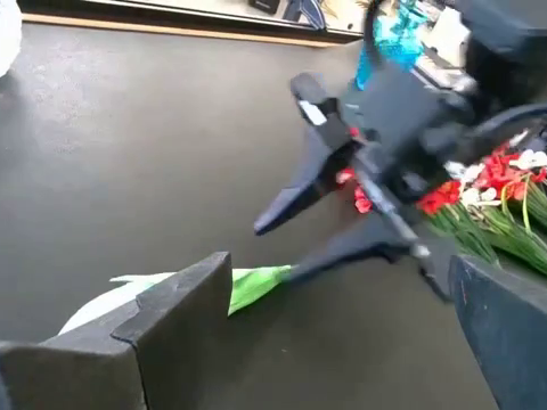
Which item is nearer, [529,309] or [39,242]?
[529,309]

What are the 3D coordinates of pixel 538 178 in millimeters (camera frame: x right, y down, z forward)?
(363, -37, 469)

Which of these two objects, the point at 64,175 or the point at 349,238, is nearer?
the point at 349,238

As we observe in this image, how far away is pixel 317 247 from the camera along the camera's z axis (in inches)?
11.65

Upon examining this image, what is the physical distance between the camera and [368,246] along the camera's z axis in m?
0.21

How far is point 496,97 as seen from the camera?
18.1cm

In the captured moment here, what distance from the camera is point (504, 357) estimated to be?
76 millimetres

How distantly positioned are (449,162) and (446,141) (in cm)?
1.4

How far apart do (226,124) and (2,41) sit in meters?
0.17

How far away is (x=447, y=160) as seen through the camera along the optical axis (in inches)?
7.19

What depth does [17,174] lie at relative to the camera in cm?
25.0

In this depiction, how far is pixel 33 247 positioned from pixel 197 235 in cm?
9.3

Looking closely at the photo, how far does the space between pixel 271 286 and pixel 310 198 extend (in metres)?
0.07

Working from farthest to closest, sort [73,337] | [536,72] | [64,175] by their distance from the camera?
[64,175] → [536,72] → [73,337]

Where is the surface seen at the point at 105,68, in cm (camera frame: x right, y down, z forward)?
(-15.5, -12.7, 36.1)

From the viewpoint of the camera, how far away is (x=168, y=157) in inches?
12.14

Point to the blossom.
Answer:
[115,298]

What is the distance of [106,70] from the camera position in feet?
1.18
